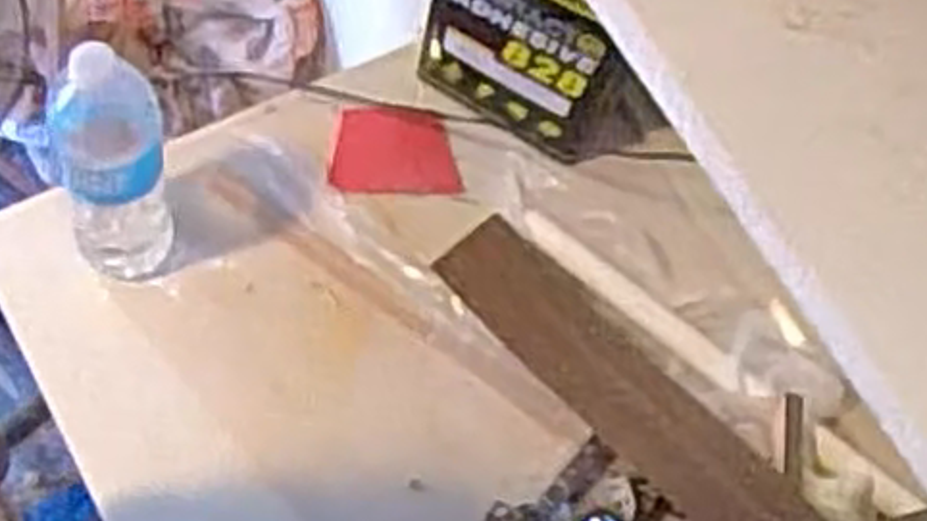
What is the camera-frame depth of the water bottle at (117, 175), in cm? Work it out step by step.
Edges: (87, 40), (140, 279)
True size parallel to the image plane: about 18.2 cm
Apparent size = sqrt((140 - 87)^2 + (279 - 40)^2) = 245 px
Focal length: about 1380 px
Depth = focal length * true size / apparent size = 1380 * 18.2 / 245 = 102.5 cm
